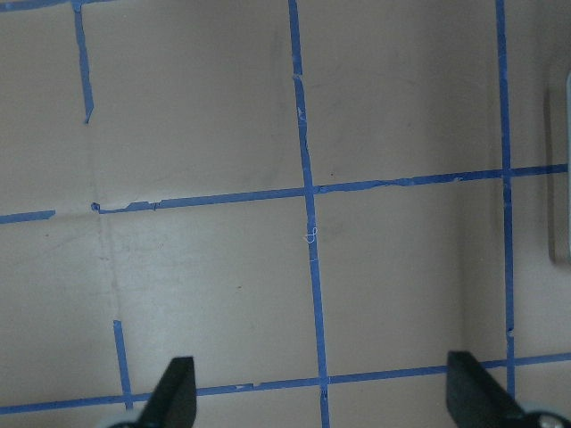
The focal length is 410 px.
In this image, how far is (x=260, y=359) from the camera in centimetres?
51.3

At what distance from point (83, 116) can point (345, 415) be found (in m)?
0.482

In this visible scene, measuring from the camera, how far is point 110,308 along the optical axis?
502 millimetres

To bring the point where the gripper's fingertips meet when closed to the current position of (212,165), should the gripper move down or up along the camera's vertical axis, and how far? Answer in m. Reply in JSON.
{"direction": "up", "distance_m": 0.115}

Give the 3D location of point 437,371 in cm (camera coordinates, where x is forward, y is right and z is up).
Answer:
(51.9, 18.8, -19.7)

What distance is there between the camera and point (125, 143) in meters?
0.480

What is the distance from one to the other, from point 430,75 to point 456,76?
3.0 centimetres

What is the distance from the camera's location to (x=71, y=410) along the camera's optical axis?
20.32 inches

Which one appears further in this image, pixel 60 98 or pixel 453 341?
pixel 453 341

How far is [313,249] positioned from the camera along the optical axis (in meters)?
0.499

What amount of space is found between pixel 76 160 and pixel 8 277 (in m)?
0.166

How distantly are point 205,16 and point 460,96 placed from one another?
12.05 inches

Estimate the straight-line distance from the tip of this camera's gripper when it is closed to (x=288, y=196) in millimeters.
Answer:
340

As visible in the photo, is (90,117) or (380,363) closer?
(90,117)

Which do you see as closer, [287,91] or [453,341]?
[287,91]

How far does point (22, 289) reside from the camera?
19.57 inches

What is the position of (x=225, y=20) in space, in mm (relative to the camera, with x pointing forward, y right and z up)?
(467, -70, 218)

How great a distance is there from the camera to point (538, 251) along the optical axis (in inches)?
19.83

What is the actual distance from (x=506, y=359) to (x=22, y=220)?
613mm

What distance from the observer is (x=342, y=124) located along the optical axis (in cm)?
48.3

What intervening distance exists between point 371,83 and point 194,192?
0.241 metres

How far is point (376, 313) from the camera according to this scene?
0.509 meters

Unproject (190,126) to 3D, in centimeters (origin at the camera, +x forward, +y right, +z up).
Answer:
(48.0, -11.2, 10.2)

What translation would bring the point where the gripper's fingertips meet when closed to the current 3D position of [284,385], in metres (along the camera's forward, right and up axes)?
(0.358, -0.016, -0.157)

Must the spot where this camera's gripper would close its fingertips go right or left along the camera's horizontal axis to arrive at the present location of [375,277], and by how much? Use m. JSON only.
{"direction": "right", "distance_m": 0.095}
